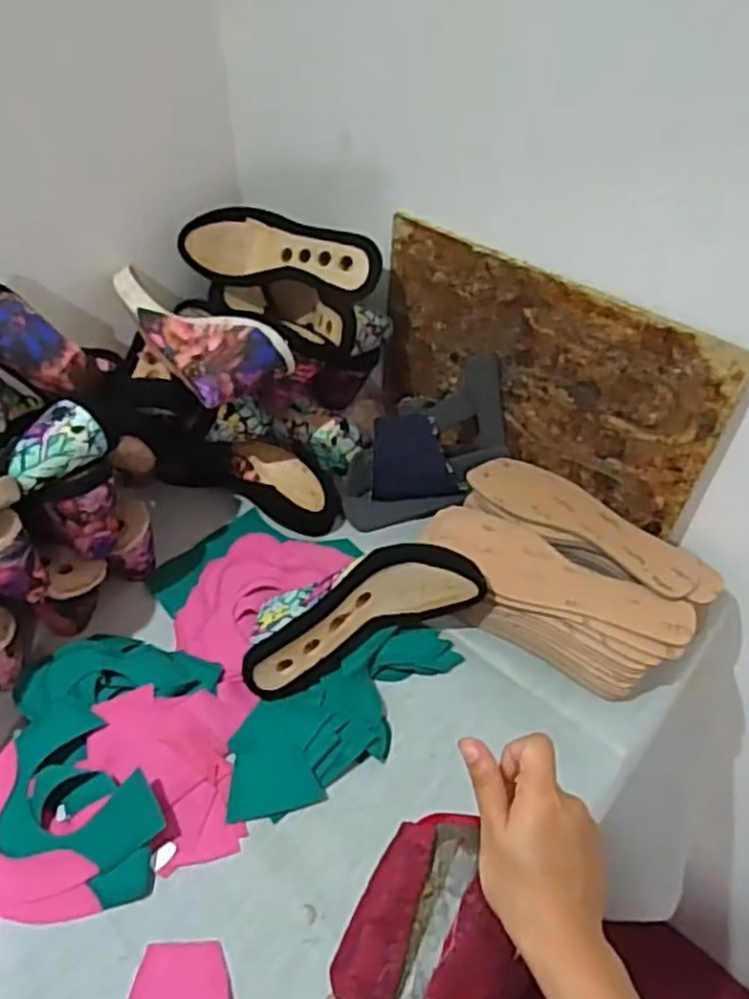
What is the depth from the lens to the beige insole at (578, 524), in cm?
73.8
